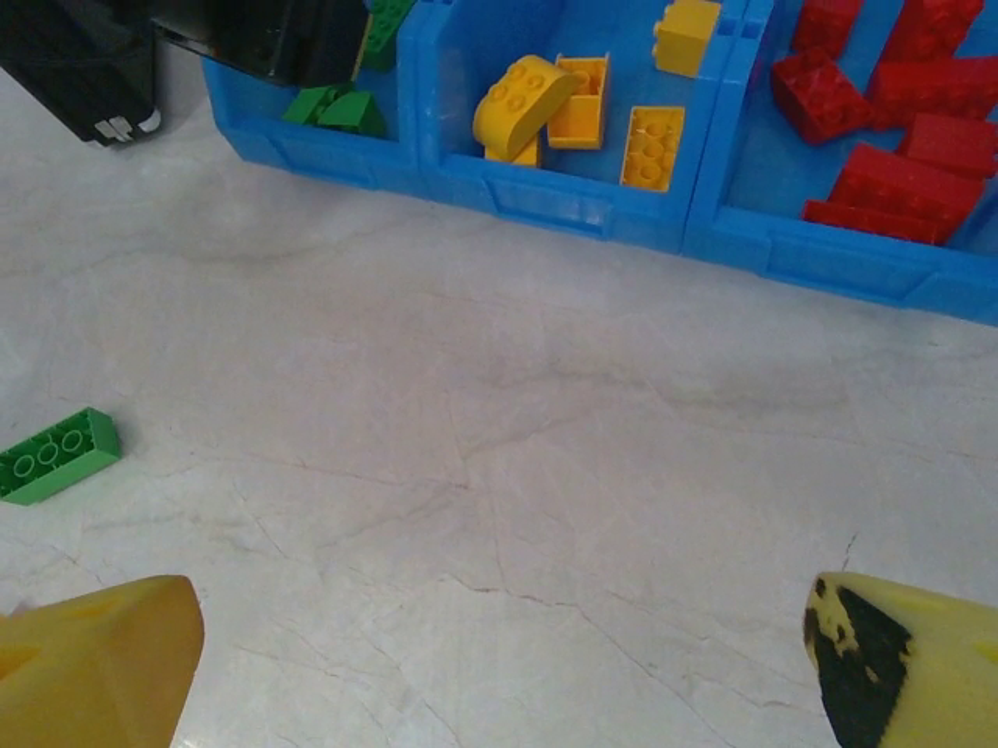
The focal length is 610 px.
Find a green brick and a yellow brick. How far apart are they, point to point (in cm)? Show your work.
Green brick: pixel (78, 448), depth: about 36.0 cm
Yellow brick: pixel (535, 86), depth: about 34.8 cm
Difference across the image: about 34.1 cm
Depth difference = 36.0 - 34.8 = 1.2 cm
Straight-line distance = sqrt(difference across the image^2 + depth difference^2) = sqrt(34.1^2 + 1.2^2) = 34.1 cm
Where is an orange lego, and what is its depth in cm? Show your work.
Pixel: (577, 125)
Edge pixels: (574, 148), (582, 58)
Apparent size = sqrt((582 - 574)^2 + (148 - 58)^2) = 90 px
True size: about 5.7 cm
Distance = focal length * true size / apparent size = 610 * 5.7 / 90 = 38.6 cm
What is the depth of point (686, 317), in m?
0.34
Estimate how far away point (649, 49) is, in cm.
42.1
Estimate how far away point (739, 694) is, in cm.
26.9
